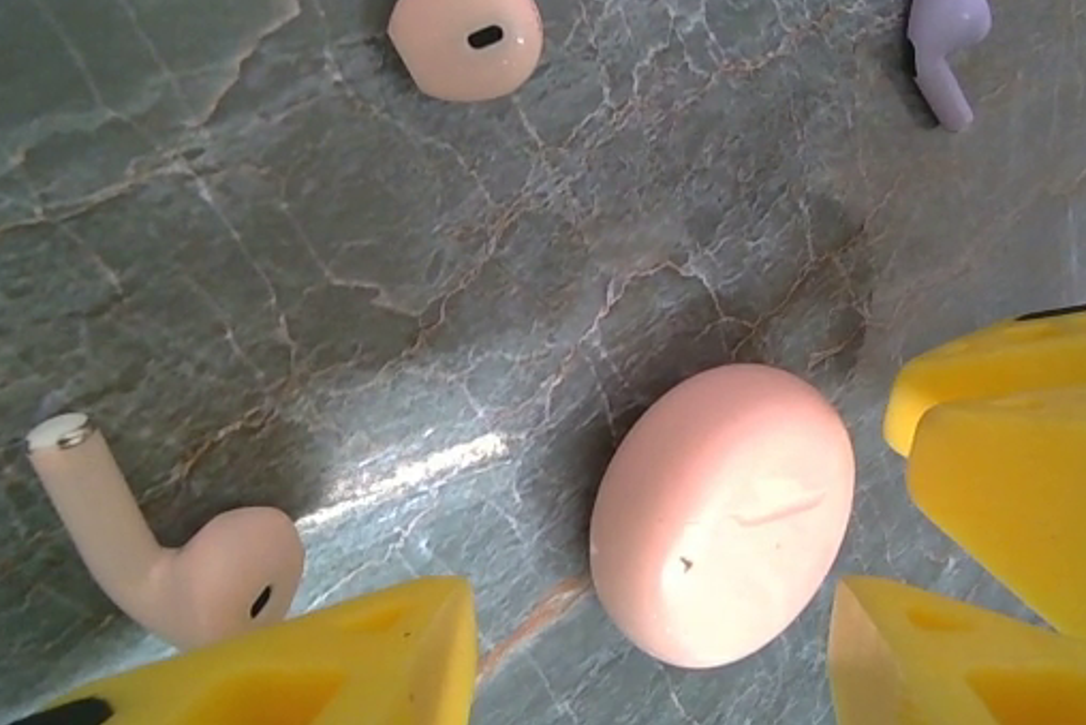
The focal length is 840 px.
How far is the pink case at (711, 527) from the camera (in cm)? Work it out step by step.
Physical size ~ 4.7 cm
Edges: (635, 643), (808, 383)
Size in the image = sqrt((808 - 635)**2 + (643 - 383)**2) = 312 px
Distance from the camera = focal length * physical size / size in the image = 840 * 4.7 / 312 = 12.7 cm
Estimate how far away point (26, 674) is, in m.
0.09
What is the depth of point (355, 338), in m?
0.10
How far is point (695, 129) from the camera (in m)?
0.13
